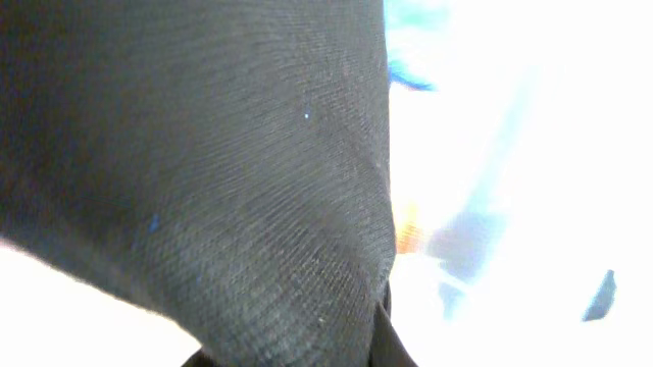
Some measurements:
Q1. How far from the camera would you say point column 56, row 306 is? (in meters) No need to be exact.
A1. 0.18 m

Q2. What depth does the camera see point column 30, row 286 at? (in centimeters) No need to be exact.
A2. 17 cm

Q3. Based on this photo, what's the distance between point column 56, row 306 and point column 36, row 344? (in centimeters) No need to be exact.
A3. 2 cm

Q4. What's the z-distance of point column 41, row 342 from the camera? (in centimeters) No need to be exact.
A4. 18 cm

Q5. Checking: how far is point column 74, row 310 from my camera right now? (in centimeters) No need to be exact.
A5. 19 cm

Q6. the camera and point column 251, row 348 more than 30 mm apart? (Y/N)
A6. Y

